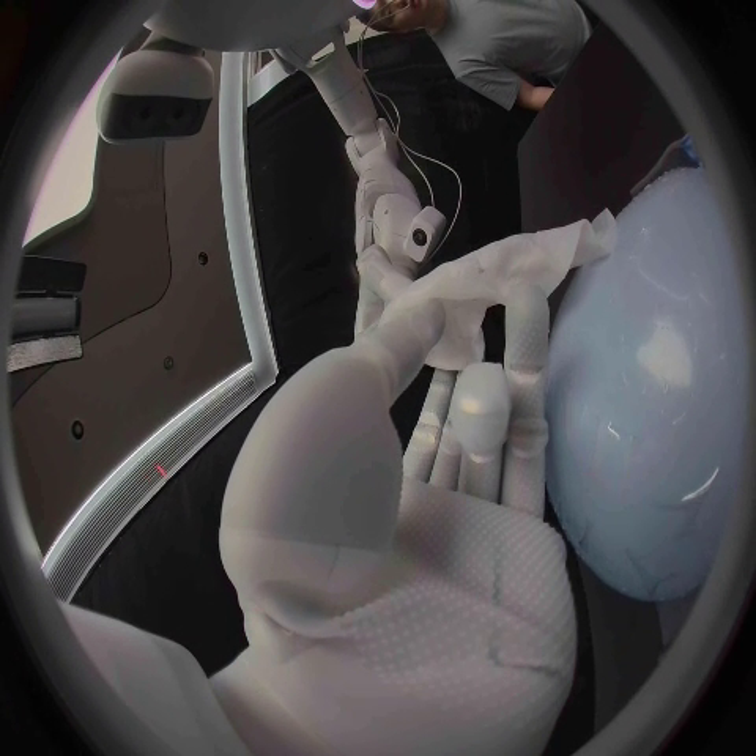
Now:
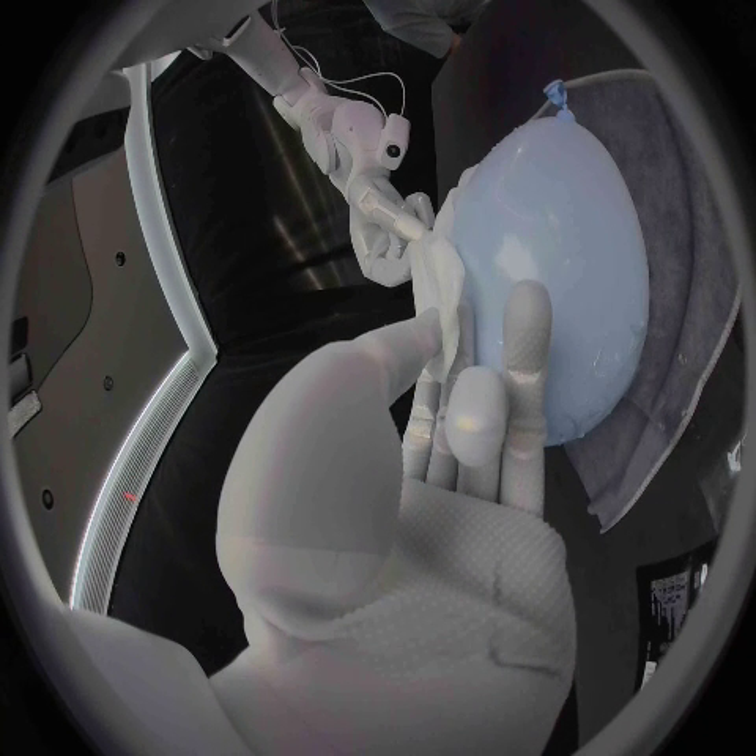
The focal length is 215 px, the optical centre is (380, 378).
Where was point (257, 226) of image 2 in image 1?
[335, 265]
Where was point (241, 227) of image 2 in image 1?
[320, 263]
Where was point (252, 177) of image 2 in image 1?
[336, 217]
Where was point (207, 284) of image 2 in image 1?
[280, 308]
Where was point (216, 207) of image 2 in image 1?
[299, 238]
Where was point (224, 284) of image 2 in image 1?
[296, 312]
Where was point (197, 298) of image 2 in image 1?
[268, 318]
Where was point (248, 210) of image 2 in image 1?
[328, 248]
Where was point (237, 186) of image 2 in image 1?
[320, 223]
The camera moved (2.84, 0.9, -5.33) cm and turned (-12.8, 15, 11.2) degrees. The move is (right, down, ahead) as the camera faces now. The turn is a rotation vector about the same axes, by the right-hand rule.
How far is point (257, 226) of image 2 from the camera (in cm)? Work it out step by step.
Same point in image 1: (335, 265)
Lens distortion: too large to triangulate
Depth by eye: about 92.7 cm
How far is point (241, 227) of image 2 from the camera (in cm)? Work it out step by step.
Same point in image 1: (320, 263)
Lens distortion: too large to triangulate
Depth by eye: about 92.2 cm
